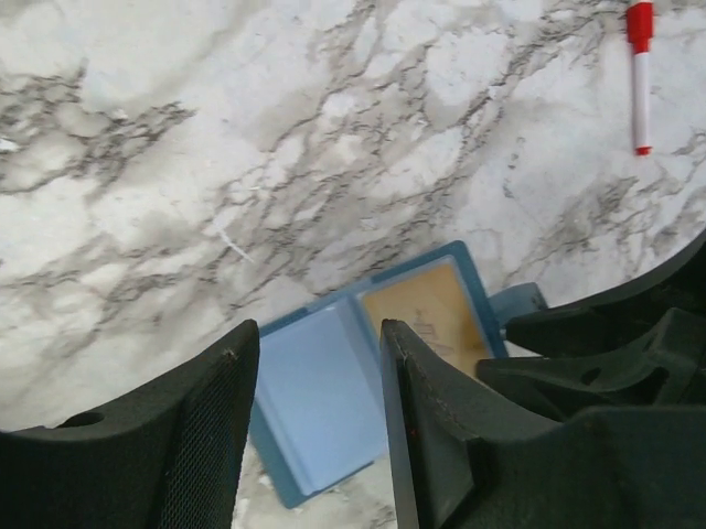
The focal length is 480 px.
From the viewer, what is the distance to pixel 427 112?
0.299 meters

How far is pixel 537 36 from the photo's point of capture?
324 mm

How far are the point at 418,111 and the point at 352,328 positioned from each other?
5.50 inches

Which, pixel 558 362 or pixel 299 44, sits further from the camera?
pixel 299 44

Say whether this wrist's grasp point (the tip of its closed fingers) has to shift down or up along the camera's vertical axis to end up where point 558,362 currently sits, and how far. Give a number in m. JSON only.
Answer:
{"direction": "down", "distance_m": 0.021}

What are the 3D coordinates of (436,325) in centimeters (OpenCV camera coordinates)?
(4.8, 3.5, 27.5)

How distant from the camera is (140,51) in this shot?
25.0 cm

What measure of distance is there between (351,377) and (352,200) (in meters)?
0.104

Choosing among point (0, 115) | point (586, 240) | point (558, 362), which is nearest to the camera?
point (558, 362)

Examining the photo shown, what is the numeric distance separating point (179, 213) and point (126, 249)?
3.3 cm

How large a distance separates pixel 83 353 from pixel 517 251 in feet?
0.872

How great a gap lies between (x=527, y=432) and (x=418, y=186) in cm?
24.1

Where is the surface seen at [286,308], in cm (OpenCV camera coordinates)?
(-3.8, 2.5, 27.3)

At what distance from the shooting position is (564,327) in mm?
232

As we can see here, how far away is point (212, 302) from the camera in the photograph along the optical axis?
10.27 inches

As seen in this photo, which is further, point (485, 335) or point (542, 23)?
point (542, 23)

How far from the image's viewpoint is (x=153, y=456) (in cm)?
6.3

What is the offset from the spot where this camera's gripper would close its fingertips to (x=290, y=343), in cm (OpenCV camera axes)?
(-2.4, 2.3, 11.6)

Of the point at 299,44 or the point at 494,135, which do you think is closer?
the point at 299,44

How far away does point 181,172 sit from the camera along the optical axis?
0.256 m

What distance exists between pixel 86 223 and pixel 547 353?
248 millimetres

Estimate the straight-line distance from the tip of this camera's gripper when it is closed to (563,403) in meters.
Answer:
0.123

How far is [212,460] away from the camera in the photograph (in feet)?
0.299

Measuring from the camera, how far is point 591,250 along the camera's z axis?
0.338 metres

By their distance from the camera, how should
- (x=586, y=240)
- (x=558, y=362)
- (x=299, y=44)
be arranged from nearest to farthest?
(x=558, y=362) → (x=299, y=44) → (x=586, y=240)

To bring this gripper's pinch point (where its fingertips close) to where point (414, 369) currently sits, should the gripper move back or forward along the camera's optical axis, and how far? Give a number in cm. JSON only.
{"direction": "back", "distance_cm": 4.9}

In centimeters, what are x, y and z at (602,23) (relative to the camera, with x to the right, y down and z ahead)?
(17.6, -17.0, 34.0)
